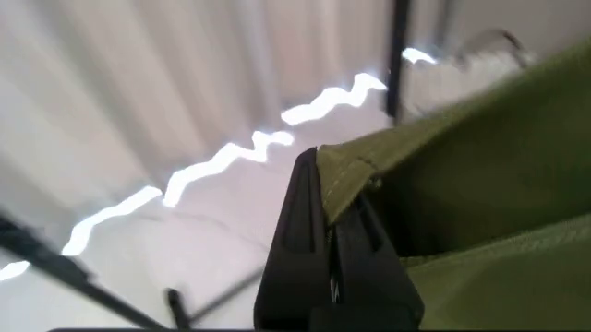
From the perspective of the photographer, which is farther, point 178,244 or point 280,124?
point 280,124

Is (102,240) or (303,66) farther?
(303,66)

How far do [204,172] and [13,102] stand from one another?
62.7cm

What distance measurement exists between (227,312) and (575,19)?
4.974 feet

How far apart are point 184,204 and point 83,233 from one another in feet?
1.242

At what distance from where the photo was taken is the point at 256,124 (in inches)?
50.12

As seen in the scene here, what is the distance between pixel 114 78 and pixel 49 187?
0.437 metres

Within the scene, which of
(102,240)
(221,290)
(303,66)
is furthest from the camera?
(303,66)

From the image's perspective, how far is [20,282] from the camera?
1.011 metres

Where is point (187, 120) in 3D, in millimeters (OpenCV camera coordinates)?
(-406, -174, 1122)

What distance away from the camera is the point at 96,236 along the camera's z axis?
110.7 cm

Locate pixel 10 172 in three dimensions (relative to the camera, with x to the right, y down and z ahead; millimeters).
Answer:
(-867, 19, 897)

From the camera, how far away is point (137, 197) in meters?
1.163

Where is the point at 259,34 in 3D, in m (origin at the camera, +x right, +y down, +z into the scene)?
(-0.131, -0.472, 1.071)

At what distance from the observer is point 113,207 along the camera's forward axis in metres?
1.138

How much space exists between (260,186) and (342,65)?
0.688m

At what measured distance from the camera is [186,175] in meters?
1.237

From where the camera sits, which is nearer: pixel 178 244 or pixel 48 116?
pixel 48 116

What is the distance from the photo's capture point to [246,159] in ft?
4.253

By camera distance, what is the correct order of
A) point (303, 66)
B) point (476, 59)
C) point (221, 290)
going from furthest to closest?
point (303, 66) > point (221, 290) > point (476, 59)

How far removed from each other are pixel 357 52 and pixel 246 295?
44.67 inches

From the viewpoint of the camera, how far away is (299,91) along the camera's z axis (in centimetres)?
135.2

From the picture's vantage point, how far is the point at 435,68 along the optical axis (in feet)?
2.707
